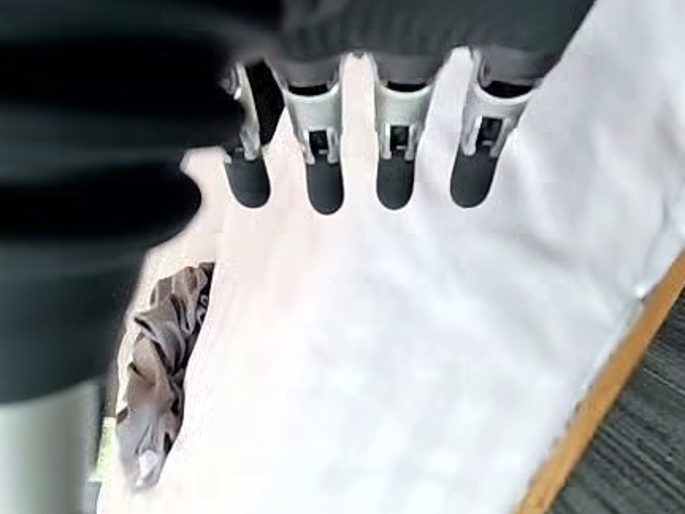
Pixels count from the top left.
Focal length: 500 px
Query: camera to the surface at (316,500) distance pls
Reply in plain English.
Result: 35.1 cm or so.
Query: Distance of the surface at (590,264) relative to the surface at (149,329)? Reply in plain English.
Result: Around 44.7 cm.
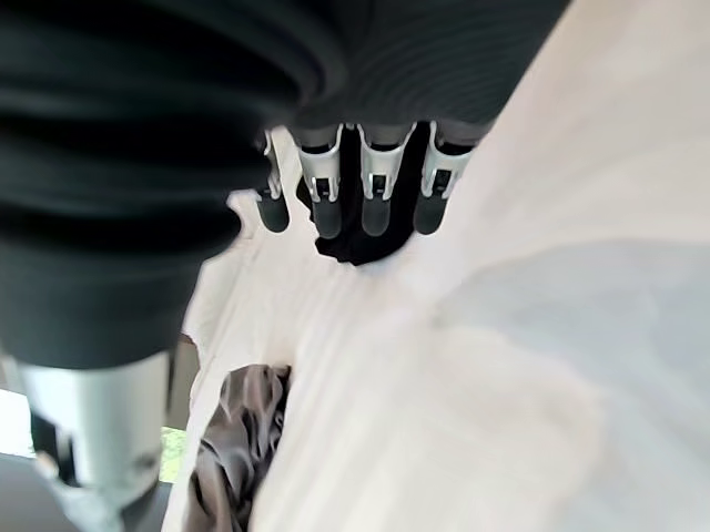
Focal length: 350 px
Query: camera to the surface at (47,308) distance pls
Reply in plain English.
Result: 5.4 cm or so.
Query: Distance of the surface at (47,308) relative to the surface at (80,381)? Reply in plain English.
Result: Around 1.7 cm.
